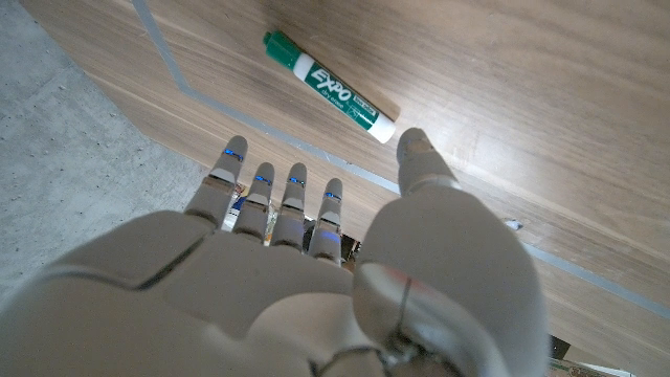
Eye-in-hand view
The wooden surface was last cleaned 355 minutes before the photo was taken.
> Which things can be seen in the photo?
A robotic hand, a green and white Expo dry-erase marker, a wood-grain surface with grey strips and a grey floor are in view.
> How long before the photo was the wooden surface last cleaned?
It was last cleaned 355 minutes before the photo.
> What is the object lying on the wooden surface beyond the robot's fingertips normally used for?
It is normally used for writing or drawing on whiteboards.
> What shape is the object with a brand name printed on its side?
It is a long, thin cylinder.
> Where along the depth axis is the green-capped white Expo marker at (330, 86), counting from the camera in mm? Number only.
179
